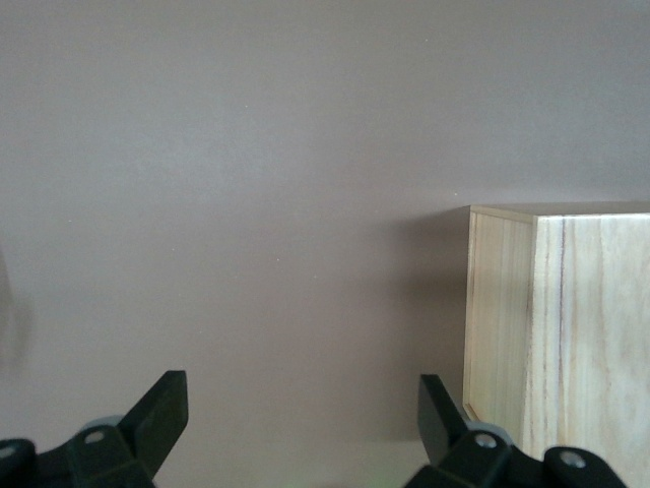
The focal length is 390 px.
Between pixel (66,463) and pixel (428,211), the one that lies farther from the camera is pixel (428,211).
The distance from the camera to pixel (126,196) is 628 millimetres.
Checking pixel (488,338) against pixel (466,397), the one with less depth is pixel (488,338).
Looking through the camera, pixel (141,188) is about 625 millimetres away.
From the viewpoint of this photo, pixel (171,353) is 669 millimetres away.
